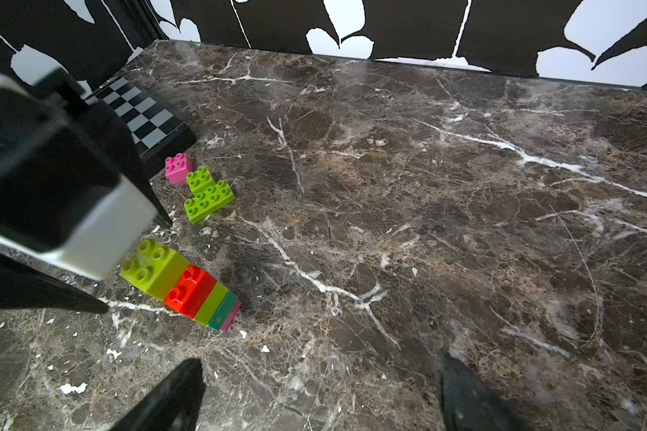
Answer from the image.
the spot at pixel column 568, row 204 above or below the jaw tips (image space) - Above.
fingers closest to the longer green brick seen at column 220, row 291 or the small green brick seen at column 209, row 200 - The longer green brick.
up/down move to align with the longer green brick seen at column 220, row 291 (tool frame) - 6.9 centimetres down.
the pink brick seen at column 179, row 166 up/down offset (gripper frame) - 3.1 centimetres down.
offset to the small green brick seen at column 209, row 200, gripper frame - 14.9 centimetres left, 6.1 centimetres down, 27.0 centimetres forward.
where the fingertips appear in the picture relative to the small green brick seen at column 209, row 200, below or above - Below.
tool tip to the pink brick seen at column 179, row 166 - 37.6 centimetres.
